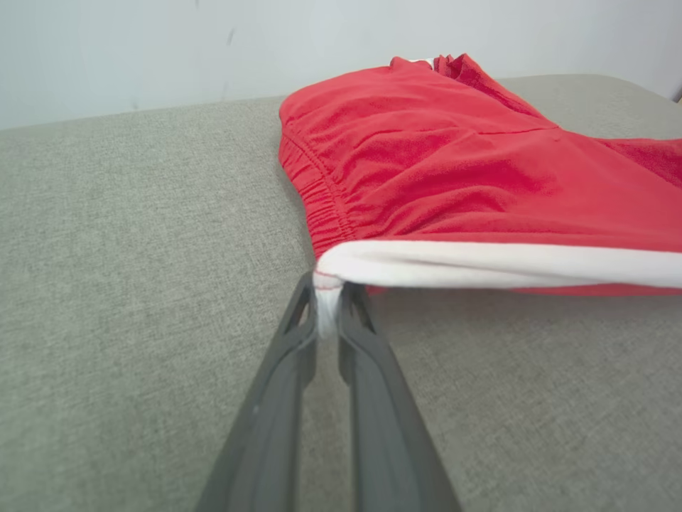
From the lens, the spot at pixel (484,368) is about 12.4cm away.
distance from the spot at pixel (484,368) to the spot at pixel (652,488) is roughly 6.2cm
The range from the camera to the spot at pixel (489,391) is 11.9cm.
The distance of the spot at pixel (489,391) from the spot at pixel (285,425) is about 8.5cm.
Of the pair the spot at pixel (427,92) and the spot at pixel (678,350), the one farther out is the spot at pixel (427,92).
The distance between the lens and the spot at pixel (327,119) is 18.2cm.
The z-distance from the camera to the spot at pixel (285,425) is 6.1cm.
